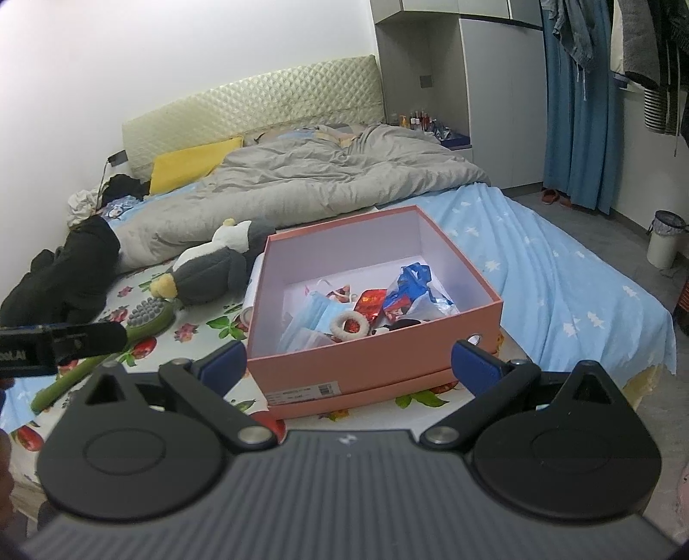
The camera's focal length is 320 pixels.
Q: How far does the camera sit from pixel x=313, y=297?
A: 547 mm
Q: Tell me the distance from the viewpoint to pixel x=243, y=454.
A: 50 mm
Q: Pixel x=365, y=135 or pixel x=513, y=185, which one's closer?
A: Pixel x=365, y=135
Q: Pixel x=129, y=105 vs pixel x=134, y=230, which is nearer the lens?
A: Pixel x=134, y=230
